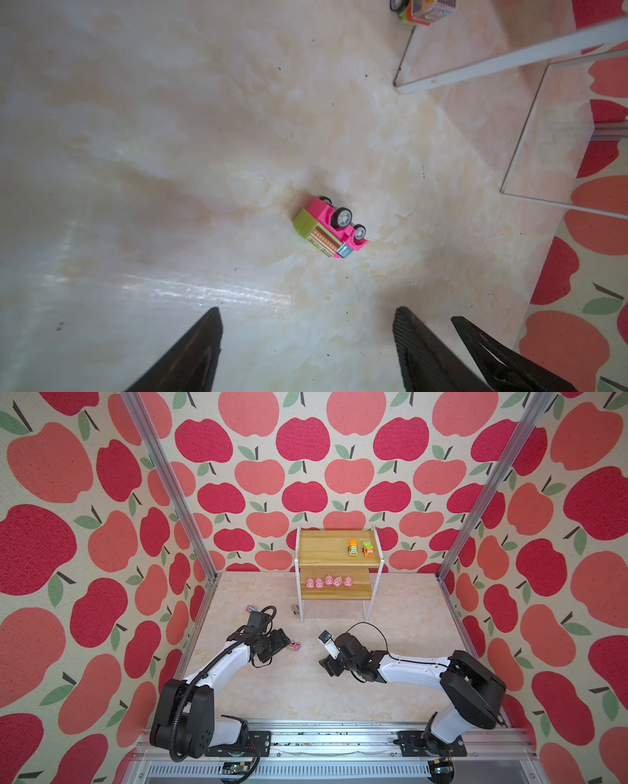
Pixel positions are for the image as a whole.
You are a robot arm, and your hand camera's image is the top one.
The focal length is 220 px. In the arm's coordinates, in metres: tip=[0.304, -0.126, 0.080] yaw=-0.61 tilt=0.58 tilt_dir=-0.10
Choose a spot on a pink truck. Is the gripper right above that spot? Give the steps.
Pink truck: pixel (330, 229)
Spot straight below the gripper: (257, 251)
Gap right in the picture: about 0.044 m
Gap up in the picture: about 0.016 m
Picture right, in the arm's axes = (cos(yaw), sin(yaw)) = (cos(-0.61), sin(-0.61)) = (0.820, -0.573)
Picture up, in the arm's axes = (-sin(yaw), cos(yaw)) = (0.573, 0.820)
Move = gap right * picture right + gap up * picture up = 0.044 * (0.820, -0.573) + 0.016 * (0.573, 0.820) = (0.045, -0.012) m
Target = tip + move = (0.304, -0.126) + (0.045, -0.012) = (0.349, -0.138) m
Distance to move = sqrt(0.045^2 + (-0.012)^2) = 0.047 m
Lined up (within 0.02 m)? 0.047 >= 0.02, so no
